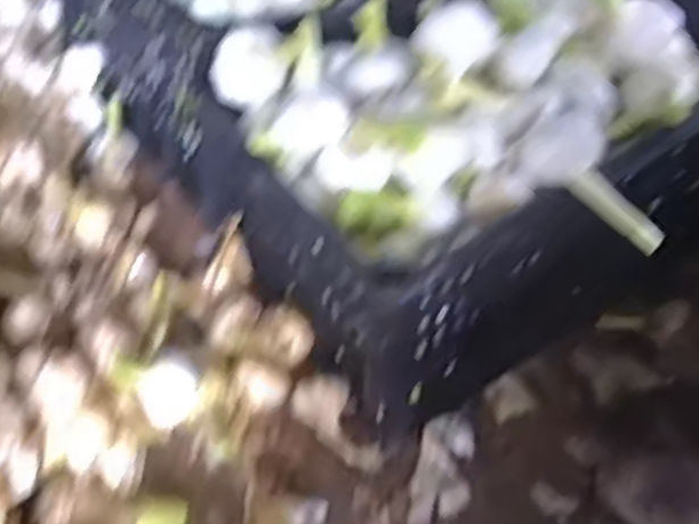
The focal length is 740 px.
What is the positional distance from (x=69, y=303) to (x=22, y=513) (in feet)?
0.630

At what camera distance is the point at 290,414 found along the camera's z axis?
663 mm

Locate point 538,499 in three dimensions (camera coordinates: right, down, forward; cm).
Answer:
(15.3, 19.5, 65.6)

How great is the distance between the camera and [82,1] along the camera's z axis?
94.2 cm

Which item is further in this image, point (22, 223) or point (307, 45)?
point (22, 223)

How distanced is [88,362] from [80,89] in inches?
18.84

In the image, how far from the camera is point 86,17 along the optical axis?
0.941 m

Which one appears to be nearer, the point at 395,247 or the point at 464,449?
the point at 395,247

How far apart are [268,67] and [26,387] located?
1.057 feet

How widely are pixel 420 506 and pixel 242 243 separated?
0.879 feet

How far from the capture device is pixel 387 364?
66.1cm

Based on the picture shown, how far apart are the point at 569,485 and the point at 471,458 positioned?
0.090m

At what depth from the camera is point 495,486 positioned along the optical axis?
0.678 meters

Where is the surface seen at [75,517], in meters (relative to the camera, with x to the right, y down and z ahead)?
(-0.197, 0.183, 0.525)

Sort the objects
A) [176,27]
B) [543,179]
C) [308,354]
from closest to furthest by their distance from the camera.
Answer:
[543,179] → [308,354] → [176,27]

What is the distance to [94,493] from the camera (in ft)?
1.820

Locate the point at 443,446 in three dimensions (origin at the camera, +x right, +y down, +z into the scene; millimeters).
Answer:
(77, 156, 659)

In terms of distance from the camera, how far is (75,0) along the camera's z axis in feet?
3.164

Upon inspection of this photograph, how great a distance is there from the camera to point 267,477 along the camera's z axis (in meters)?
0.639

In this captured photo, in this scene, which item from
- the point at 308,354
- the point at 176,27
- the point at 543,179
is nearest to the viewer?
the point at 543,179

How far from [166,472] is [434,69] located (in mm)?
380

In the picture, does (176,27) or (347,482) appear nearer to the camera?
(347,482)

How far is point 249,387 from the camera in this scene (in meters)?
0.654
